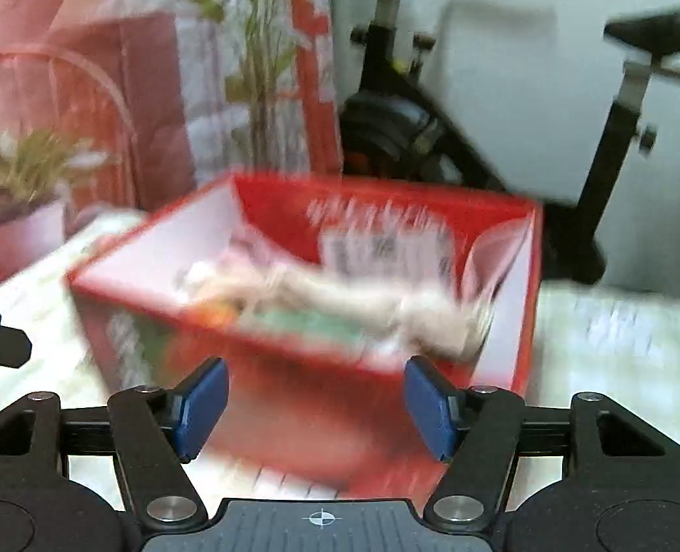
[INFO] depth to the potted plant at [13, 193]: 23in
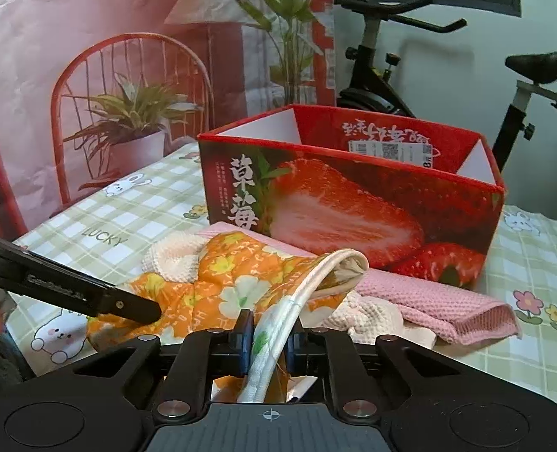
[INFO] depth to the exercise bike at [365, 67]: 41in
